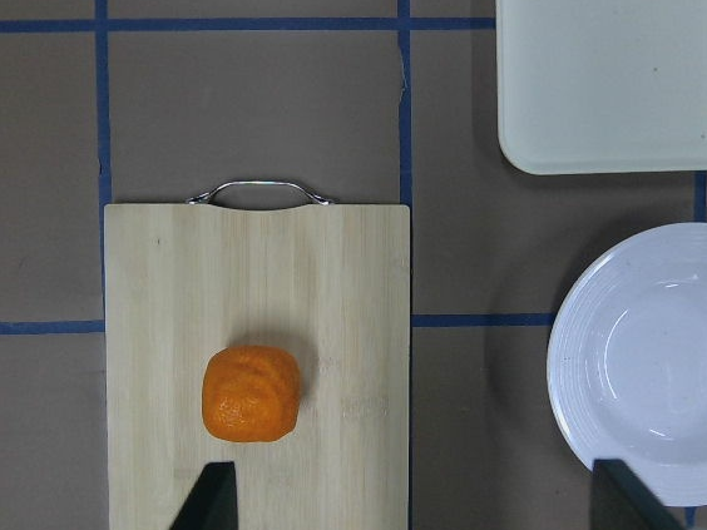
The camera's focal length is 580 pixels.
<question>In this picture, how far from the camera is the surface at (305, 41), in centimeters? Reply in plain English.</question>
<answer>The surface at (305, 41) is at a depth of 46.9cm.</answer>
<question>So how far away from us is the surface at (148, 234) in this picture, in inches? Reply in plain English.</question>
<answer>From where the picture was taken, the surface at (148, 234) is about 18.3in away.</answer>
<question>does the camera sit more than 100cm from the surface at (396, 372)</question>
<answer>No</answer>
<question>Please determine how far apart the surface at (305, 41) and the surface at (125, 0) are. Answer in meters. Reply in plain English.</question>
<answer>Measured in 3D, the distance from the surface at (305, 41) to the surface at (125, 0) is 0.147m.</answer>
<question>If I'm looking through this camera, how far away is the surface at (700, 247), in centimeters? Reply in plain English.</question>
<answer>From where the picture was taken, the surface at (700, 247) is about 44.4cm away.</answer>
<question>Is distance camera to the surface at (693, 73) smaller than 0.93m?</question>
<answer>Yes</answer>
